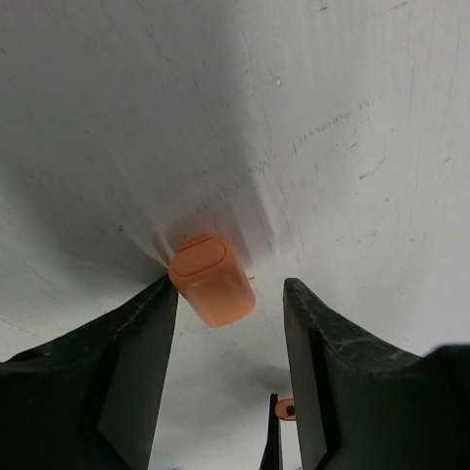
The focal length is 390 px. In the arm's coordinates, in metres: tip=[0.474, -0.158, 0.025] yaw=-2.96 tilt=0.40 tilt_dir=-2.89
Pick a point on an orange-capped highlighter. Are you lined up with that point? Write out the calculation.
Orange-capped highlighter: at (206, 271)
Spot straight below the gripper: (227, 281)
Error right in the image: about -0.011 m
Error up in the image: about 0.023 m
Image right, in the arm's axes = (cos(yaw), sin(yaw)) = (cos(-2.96), sin(-2.96)) = (-0.984, -0.181)
Image up, in the arm's axes = (-sin(yaw), cos(yaw)) = (0.181, -0.984)
Move = error right * image right + error up * image up = -0.011 * (-0.984, -0.181) + 0.023 * (0.181, -0.984) = (0.015, -0.021) m
Goal = tip + move = (0.474, -0.158) + (0.015, -0.021) = (0.489, -0.179) m
Length of the move = sqrt(0.015^2 + (-0.021)^2) = 0.026 m
Lined up (within 0.02 m)? 0.026 >= 0.02, so no
